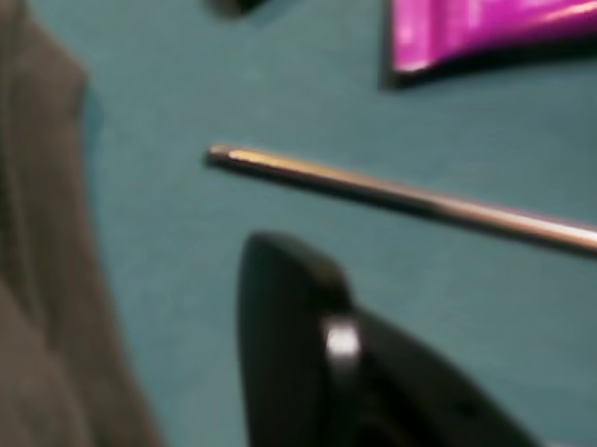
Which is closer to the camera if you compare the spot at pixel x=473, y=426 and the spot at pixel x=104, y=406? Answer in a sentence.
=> Measured from the camera, the closer of the spot at pixel x=473, y=426 and the spot at pixel x=104, y=406 is the spot at pixel x=473, y=426.
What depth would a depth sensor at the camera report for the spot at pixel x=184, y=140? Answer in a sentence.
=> The spot at pixel x=184, y=140 lies at roughly 19.0 centimeters from the camera.
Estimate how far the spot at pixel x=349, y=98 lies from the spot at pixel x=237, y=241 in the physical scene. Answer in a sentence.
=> Between the spot at pixel x=237, y=241 and the spot at pixel x=349, y=98, the distance is 4.0 centimeters.
